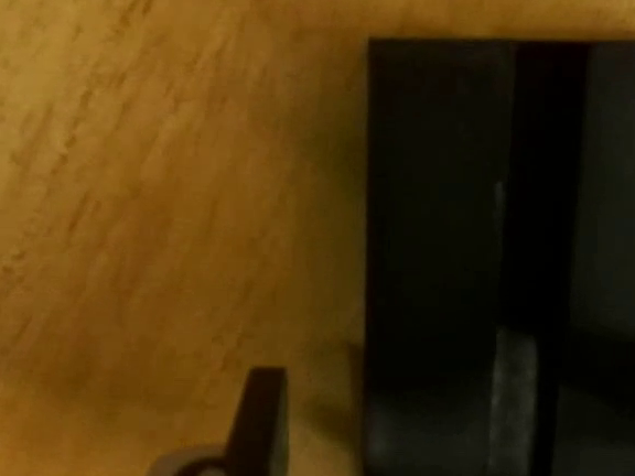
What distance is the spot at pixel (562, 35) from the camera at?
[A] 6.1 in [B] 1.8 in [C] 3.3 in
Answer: A
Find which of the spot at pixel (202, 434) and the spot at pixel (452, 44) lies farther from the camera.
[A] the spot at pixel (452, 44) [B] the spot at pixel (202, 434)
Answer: B
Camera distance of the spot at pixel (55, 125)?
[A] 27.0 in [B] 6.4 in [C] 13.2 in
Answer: B
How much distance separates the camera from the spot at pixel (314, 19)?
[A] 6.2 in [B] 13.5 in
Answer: A
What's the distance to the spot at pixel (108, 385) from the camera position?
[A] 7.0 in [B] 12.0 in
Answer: A
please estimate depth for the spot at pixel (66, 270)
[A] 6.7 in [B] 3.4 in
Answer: A
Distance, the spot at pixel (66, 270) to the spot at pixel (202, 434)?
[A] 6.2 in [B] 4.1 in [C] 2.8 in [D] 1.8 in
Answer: D
